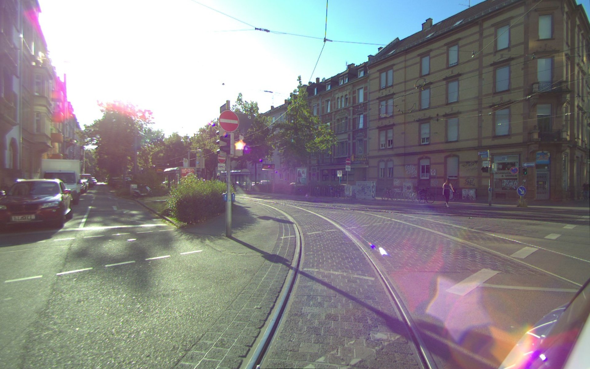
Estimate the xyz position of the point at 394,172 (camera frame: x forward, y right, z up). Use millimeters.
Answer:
(37255, 12571, 1048)

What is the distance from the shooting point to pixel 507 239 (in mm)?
7644

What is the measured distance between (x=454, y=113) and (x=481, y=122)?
3016 millimetres

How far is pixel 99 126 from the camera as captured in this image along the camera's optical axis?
44021 millimetres

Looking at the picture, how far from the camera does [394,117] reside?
37.3 meters

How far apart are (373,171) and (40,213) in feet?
117

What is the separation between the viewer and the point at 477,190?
94.8ft

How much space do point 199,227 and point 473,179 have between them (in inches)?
1117

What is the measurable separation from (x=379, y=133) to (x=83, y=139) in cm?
4213

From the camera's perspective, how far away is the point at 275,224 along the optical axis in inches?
389

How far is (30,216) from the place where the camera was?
983 cm

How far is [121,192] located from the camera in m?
30.8

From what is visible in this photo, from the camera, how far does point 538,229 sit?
9.24m

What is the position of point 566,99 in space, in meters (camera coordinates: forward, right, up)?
(24.41, 22.06, 6.26)

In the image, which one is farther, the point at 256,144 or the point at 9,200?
the point at 256,144

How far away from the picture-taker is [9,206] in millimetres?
9674

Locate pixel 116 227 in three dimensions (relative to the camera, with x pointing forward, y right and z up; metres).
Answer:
(10.12, -5.78, -1.49)

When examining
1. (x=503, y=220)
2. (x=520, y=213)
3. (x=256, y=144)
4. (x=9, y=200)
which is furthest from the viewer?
(x=256, y=144)

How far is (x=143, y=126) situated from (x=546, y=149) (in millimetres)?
50871

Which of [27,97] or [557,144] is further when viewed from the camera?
[27,97]

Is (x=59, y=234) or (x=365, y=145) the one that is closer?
(x=59, y=234)

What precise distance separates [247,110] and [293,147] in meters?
30.0

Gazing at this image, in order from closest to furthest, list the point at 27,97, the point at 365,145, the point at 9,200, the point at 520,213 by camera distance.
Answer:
the point at 9,200 < the point at 520,213 < the point at 27,97 < the point at 365,145
